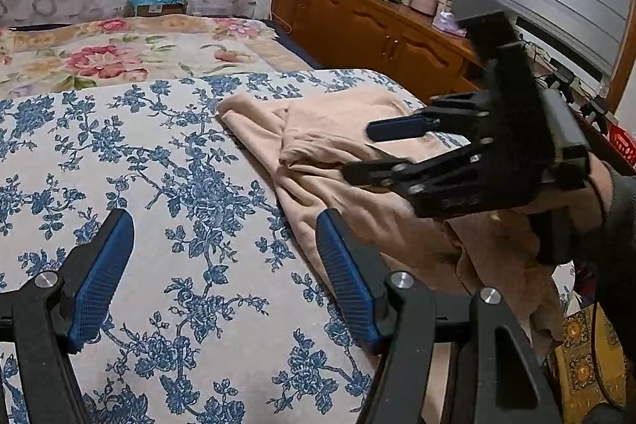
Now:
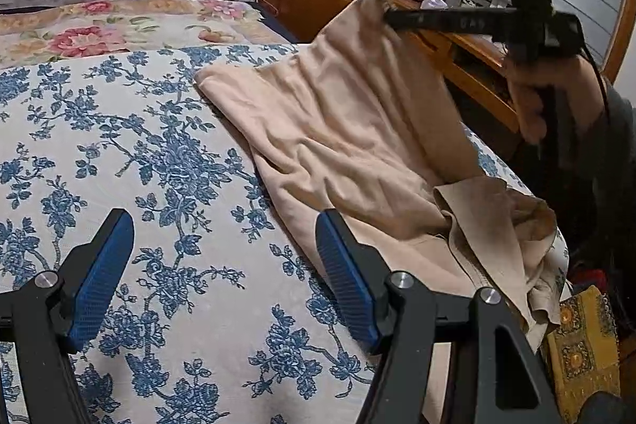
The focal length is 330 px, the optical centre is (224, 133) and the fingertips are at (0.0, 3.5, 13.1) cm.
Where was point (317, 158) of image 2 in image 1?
[335, 191]
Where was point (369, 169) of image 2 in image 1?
[383, 201]
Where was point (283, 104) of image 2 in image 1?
[303, 138]
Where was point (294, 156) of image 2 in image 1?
[314, 189]
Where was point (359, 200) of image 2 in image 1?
[374, 230]
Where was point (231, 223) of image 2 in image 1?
[256, 253]
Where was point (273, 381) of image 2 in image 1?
[294, 398]
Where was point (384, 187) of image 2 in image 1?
[397, 218]
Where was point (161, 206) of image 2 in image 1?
[190, 238]
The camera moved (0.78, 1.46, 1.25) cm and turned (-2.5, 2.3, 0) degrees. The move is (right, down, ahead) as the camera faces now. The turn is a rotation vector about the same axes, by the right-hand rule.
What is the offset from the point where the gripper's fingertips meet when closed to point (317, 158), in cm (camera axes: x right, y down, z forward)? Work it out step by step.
Match in image 1: (335, 191)
Lens distortion: too large to triangulate
Depth by eye ≈ 23.9 cm
Right of the camera ≈ 6.9 cm
Down from the camera ≈ 1.8 cm
Offset = (right, down, depth) - fingertips = (6.9, 1.8, 23.9) - (0.0, 3.5, 13.1) = (6.9, -1.7, 10.8) cm
Between the fingers? no
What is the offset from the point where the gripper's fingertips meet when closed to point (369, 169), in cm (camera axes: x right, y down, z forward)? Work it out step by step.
Match in image 1: (383, 201)
Lens distortion: too large to triangulate
Depth by eye ≈ 22.0 cm
Right of the camera ≈ 10.4 cm
Down from the camera ≈ 2.6 cm
Offset = (right, down, depth) - fingertips = (10.4, 2.6, 22.0) - (0.0, 3.5, 13.1) = (10.4, -0.9, 8.9) cm
Between the fingers? no
